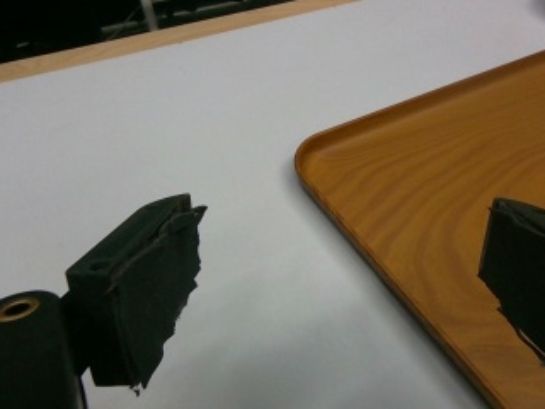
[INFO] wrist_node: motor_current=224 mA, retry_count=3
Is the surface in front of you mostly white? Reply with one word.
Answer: Yes
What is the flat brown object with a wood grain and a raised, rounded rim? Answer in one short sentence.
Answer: It is a wooden tray.
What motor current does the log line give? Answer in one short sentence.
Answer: The log line gives a motor current of 224 mA.
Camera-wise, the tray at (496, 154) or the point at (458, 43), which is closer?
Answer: the tray at (496, 154)
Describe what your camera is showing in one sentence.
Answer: A brown wood-grain tray sits on a pale tabletop, with the worn dark jaws of my gripper at the left and right of the view.
